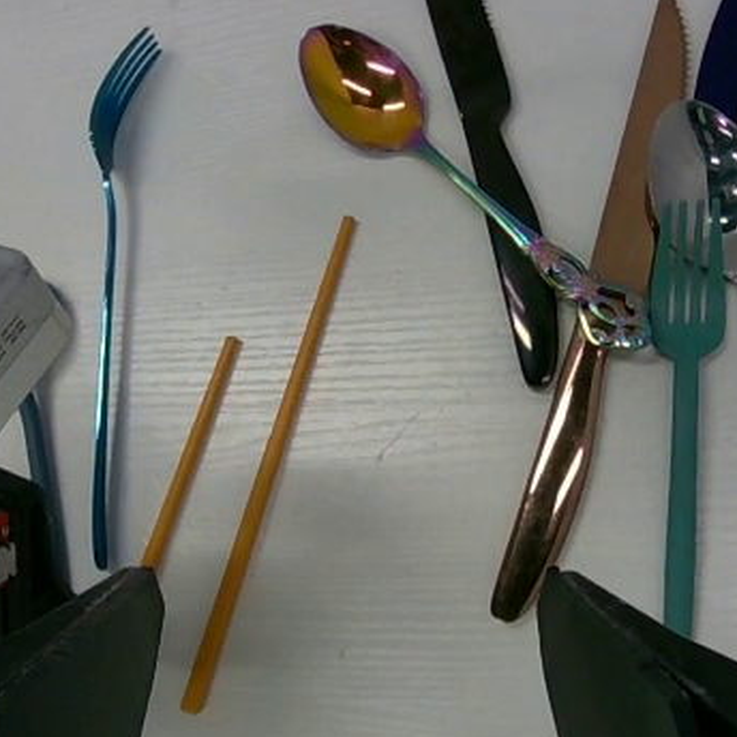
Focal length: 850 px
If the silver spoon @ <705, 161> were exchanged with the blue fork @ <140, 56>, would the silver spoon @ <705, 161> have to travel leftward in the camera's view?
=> yes
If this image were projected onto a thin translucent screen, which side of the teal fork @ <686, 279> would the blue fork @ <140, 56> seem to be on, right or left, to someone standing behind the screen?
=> right
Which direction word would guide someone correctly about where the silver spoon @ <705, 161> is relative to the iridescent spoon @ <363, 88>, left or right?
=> right
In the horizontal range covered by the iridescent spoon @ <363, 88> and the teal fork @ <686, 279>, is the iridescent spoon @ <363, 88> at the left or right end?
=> left
